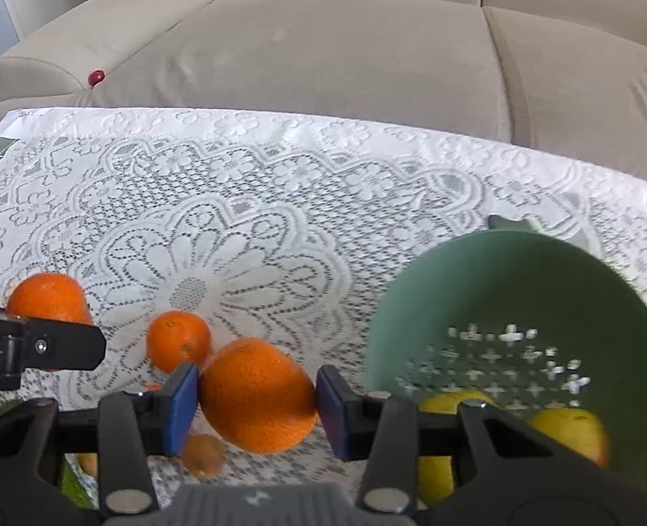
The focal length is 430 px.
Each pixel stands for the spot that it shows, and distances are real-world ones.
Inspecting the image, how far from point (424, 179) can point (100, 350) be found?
36.3 centimetres

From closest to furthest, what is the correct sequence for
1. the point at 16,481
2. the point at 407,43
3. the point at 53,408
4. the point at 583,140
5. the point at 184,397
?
the point at 16,481 < the point at 53,408 < the point at 184,397 < the point at 583,140 < the point at 407,43

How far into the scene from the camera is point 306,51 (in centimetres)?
67.4

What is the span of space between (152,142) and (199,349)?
0.338 metres

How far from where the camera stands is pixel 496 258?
279mm

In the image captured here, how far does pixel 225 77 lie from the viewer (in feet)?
2.080

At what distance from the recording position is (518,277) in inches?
11.26

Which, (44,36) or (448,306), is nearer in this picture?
(448,306)

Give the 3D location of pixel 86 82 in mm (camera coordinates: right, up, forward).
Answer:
(-457, 364, 727)

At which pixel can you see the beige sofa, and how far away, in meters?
[324,39], 0.707 meters

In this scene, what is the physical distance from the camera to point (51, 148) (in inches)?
21.16

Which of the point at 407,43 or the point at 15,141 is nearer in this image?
the point at 15,141

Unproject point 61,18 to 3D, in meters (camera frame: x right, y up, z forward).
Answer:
(-0.617, 0.614, 0.819)

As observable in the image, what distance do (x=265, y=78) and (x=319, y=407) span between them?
58.6 cm

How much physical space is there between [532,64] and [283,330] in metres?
0.645

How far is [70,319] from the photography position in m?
0.155

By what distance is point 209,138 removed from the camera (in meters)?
0.511

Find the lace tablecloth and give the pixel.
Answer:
(207,204)

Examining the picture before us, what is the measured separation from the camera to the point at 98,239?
1.326 feet
